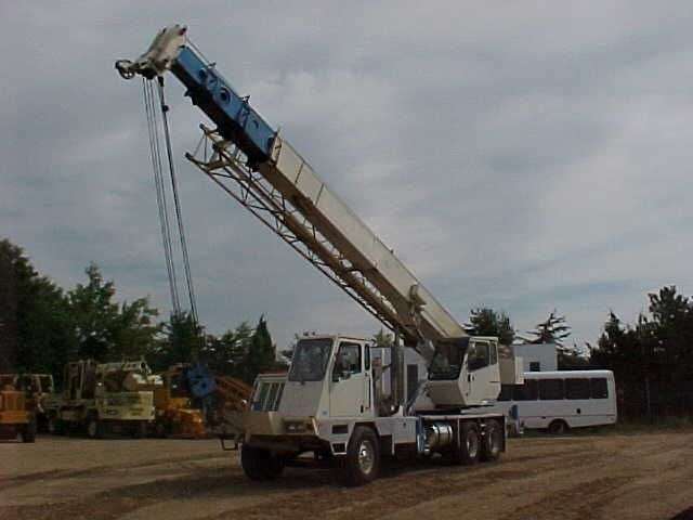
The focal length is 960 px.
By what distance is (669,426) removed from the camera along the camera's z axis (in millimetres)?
40688

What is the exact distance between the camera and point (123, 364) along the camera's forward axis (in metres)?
38.4

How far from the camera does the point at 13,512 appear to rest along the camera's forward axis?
1510cm

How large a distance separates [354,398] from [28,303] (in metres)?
35.1

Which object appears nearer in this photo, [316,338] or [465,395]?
[316,338]

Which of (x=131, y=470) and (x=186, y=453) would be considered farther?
(x=186, y=453)

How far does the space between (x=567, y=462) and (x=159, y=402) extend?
20.6 meters

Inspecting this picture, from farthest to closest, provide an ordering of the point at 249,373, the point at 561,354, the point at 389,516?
1. the point at 561,354
2. the point at 249,373
3. the point at 389,516

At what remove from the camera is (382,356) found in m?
20.0

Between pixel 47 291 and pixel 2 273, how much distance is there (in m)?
4.61

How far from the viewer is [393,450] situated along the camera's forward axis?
1953 centimetres

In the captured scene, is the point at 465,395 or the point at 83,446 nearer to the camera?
the point at 465,395

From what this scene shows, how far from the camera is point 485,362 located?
23453mm

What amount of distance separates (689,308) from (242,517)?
38157 mm

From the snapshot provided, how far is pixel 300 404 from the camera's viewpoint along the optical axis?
1795cm

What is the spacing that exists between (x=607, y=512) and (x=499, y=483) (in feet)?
14.1

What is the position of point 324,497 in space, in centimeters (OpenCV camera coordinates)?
(-38, 404, 1638)

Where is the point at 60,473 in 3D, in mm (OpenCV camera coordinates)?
(-6437, 4807, 21672)

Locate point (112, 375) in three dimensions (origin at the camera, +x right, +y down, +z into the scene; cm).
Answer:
(-934, 459, 3841)

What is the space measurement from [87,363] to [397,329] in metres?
20.9

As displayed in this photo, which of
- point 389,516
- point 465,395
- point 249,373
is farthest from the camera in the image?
point 249,373

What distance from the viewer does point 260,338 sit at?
6600 cm

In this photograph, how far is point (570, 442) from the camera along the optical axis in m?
30.9
